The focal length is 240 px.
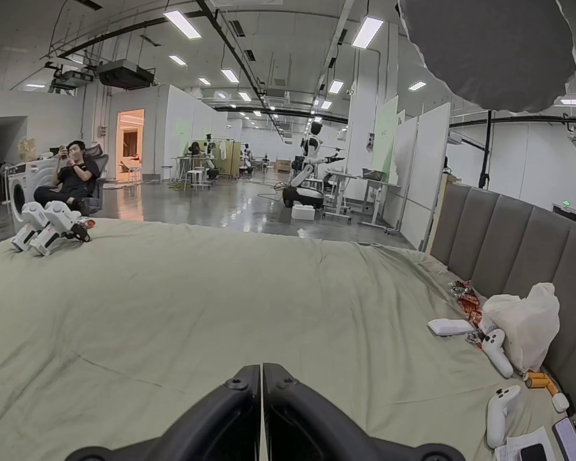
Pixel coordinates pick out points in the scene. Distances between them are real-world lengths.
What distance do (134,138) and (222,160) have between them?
2.79 meters

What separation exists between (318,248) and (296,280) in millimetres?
293

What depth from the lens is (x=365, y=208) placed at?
4.75 m

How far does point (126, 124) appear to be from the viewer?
224.98 inches

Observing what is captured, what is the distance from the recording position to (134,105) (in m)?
5.55

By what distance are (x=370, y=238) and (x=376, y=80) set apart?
14.835 feet

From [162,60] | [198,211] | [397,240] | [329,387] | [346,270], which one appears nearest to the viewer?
[329,387]

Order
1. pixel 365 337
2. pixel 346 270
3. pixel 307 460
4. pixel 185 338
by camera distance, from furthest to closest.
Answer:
pixel 346 270
pixel 365 337
pixel 185 338
pixel 307 460

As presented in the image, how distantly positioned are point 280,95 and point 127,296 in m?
7.77

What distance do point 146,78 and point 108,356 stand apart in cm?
783.8

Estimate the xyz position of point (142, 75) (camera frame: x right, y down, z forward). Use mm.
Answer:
(-3952, -4581, 5156)

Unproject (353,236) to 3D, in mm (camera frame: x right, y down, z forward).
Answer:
(837, 69, 3010)

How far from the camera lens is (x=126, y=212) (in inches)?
124.78

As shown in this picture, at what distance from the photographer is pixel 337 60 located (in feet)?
18.32

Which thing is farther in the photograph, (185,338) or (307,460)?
(185,338)

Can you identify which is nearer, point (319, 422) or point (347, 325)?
point (319, 422)

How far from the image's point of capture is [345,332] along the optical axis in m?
0.44

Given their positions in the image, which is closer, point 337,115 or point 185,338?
point 185,338

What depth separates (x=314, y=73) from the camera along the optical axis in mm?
6412

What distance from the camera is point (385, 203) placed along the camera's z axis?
162.38 inches

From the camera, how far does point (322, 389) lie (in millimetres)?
299

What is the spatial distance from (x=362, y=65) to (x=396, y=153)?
3.17m

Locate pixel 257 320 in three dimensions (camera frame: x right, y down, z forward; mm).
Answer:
(-59, 174, 441)
